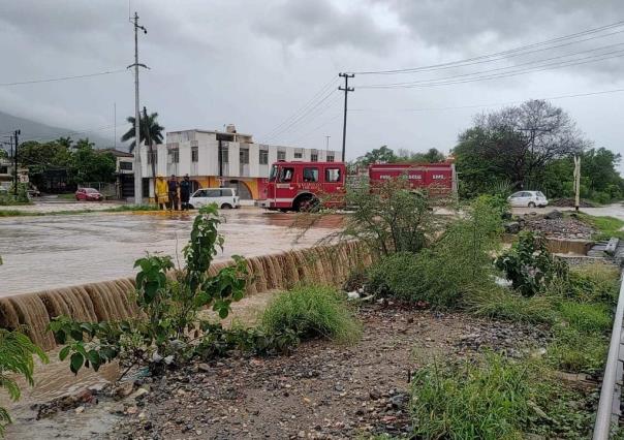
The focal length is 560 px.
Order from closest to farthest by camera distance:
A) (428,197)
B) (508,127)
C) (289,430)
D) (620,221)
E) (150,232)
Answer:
(289,430) < (428,197) < (150,232) < (620,221) < (508,127)

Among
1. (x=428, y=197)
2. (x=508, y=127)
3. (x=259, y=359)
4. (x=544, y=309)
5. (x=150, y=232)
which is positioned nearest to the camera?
(x=259, y=359)

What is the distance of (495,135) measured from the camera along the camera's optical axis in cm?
5694

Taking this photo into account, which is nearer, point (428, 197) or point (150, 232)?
point (428, 197)

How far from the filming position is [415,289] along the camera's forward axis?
7.41 meters

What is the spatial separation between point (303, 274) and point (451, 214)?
13.3 ft

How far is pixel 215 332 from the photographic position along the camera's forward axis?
5.63 metres

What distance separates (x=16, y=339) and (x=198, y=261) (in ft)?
6.74

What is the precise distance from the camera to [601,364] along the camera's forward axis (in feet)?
16.9

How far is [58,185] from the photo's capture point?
73438 mm

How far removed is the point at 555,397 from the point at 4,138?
256 feet

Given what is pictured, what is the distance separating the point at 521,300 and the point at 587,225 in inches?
747

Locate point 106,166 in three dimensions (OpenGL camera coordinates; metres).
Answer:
(-25.89, 6.72, -70.06)

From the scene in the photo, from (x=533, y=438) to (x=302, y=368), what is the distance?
80.7 inches

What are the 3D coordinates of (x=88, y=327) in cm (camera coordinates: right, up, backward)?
(-189, -91, -468)

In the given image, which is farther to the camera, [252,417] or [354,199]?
[354,199]

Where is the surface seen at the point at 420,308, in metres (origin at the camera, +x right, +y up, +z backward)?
(1.43, -1.16, -7.26)

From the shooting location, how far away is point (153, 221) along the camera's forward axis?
859 inches

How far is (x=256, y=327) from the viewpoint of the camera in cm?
575

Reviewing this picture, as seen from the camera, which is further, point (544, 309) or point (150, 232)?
point (150, 232)

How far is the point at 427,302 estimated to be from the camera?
7.30 meters

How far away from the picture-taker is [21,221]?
22.2m

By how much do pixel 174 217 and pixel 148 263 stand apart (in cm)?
2001
